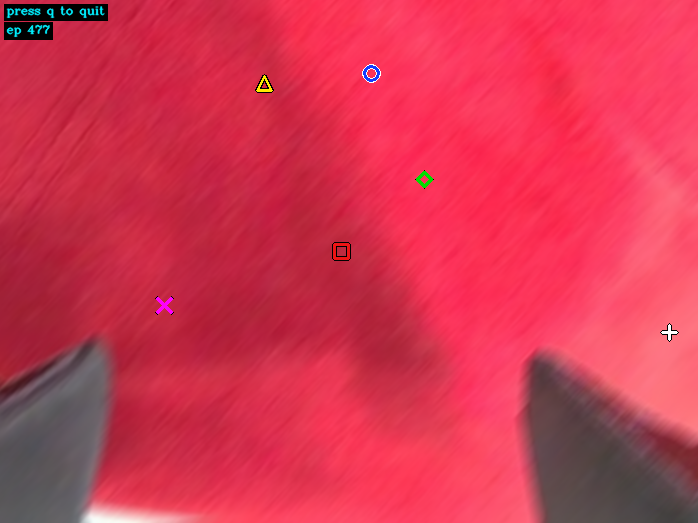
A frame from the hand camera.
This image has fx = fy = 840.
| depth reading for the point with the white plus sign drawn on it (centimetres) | 22 |
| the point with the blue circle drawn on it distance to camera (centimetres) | 16 |
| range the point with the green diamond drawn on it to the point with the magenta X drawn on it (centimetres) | 6 |
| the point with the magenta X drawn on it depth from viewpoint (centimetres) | 16 |
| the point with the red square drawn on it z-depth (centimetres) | 17 |
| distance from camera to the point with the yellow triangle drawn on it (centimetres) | 15 |
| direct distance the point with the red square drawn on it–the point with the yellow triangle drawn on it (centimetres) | 4 |
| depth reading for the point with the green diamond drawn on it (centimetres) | 17 |
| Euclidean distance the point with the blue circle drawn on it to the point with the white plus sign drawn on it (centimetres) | 12 |
